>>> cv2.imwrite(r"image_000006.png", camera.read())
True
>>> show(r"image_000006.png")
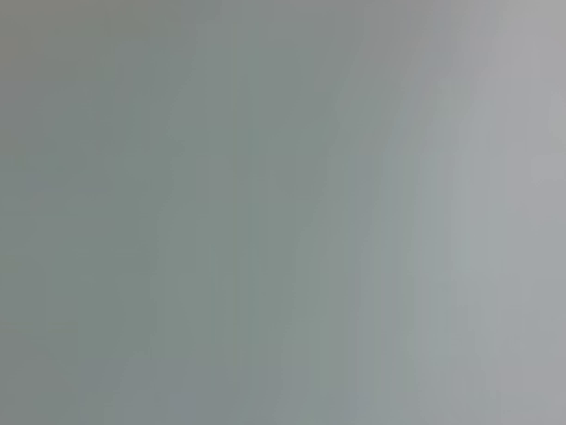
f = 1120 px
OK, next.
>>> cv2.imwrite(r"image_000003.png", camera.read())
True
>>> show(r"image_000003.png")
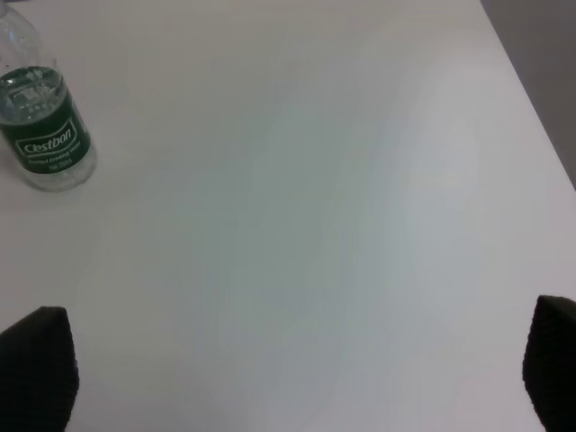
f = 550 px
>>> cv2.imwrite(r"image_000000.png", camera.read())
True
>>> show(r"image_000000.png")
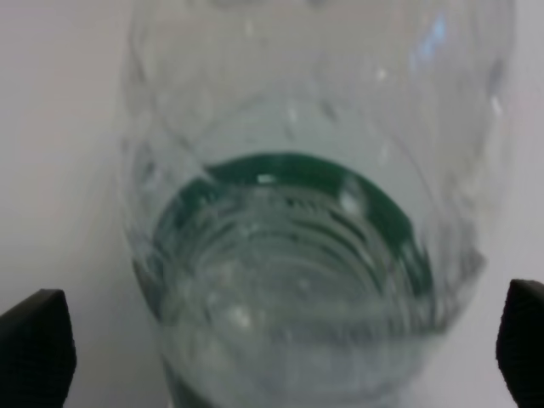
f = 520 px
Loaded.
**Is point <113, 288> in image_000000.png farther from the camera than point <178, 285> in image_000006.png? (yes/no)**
No

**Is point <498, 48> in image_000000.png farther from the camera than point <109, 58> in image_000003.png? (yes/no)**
No

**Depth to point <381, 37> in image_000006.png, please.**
~385 mm

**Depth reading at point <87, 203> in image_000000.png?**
~214 mm

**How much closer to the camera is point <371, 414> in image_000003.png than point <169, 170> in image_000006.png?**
84 mm

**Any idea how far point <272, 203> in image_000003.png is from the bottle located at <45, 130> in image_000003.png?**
~129 mm

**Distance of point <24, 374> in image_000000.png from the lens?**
~98 mm

